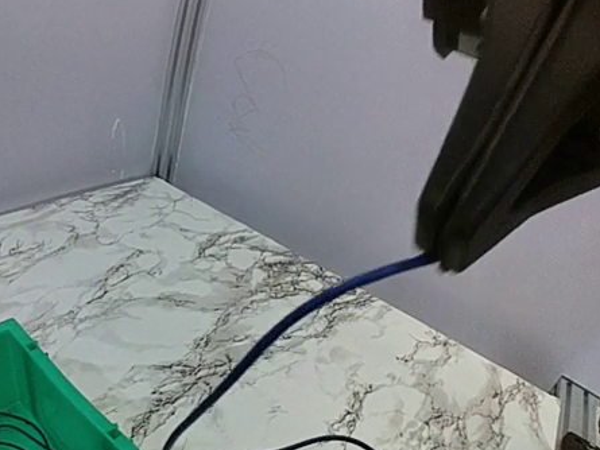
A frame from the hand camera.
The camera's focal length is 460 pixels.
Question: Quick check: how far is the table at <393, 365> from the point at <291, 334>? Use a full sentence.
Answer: In the real scene, the table at <393, 365> and the point at <291, 334> are separated by 113 millimetres, point to point.

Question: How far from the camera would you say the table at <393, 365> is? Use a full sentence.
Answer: The table at <393, 365> appears at a camera distance of 461 millimetres.

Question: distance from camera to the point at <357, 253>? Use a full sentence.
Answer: The distance between the lens and the point at <357, 253> is 646 millimetres.

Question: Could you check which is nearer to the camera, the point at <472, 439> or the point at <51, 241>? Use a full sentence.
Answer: Of the point at <472, 439> and the point at <51, 241>, the camera is closer to the point at <472, 439>.

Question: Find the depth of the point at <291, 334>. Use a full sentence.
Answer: Along the camera's viewing axis, the point at <291, 334> is 468 millimetres out.

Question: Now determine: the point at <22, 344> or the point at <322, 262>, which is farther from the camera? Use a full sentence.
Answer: Between the point at <322, 262> and the point at <22, 344>, the one that lies farther from the camera is the point at <322, 262>.

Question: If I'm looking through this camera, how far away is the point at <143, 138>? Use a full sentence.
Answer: From the viewpoint of this photo, the point at <143, 138> is 733 millimetres away.

